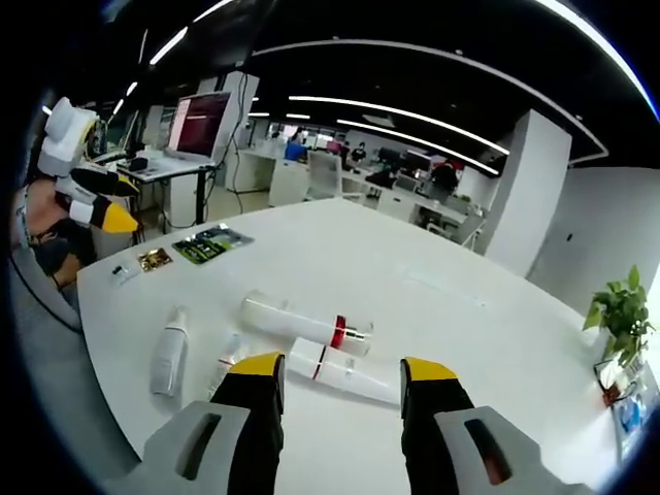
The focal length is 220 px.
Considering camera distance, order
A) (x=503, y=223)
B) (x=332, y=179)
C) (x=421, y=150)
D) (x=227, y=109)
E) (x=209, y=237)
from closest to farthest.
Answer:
(x=209, y=237) → (x=227, y=109) → (x=332, y=179) → (x=503, y=223) → (x=421, y=150)

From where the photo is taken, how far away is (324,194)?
208.5cm

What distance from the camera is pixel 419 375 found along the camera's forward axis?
0.285ft

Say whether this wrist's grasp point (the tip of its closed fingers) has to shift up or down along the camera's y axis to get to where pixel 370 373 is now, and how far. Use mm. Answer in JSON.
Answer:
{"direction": "down", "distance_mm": 69}

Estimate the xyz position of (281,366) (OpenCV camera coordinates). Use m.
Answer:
(-0.031, 0.053, 0.095)

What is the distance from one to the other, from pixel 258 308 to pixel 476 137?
4979 mm

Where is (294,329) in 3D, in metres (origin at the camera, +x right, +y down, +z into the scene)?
(-0.058, 0.084, 0.244)

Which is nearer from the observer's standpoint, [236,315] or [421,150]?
[236,315]

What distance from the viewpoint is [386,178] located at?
2.56 meters

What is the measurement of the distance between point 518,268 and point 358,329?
115.80 inches

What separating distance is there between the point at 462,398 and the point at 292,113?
5779 millimetres

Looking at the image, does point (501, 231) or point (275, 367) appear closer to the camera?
point (275, 367)

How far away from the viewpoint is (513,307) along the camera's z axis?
52.1 cm

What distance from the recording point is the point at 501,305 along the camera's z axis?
512mm

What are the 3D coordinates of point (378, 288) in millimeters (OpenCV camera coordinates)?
(71, 60, 431)

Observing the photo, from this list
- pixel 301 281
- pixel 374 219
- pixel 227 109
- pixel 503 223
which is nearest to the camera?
pixel 301 281

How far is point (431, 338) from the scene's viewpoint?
327 millimetres

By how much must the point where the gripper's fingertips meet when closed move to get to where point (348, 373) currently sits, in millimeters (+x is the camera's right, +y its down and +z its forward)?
(-7, 65, 76)

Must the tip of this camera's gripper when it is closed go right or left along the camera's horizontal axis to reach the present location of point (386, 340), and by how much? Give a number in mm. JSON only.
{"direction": "right", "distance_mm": 51}

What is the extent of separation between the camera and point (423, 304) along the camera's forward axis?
0.42m

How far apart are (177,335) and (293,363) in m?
0.13

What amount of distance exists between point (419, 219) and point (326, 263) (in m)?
2.32

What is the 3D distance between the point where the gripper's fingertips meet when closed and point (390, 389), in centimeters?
12.0

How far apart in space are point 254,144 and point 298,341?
3621mm

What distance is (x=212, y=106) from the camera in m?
0.47

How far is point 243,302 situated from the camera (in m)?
0.24

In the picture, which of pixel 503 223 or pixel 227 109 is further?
pixel 503 223
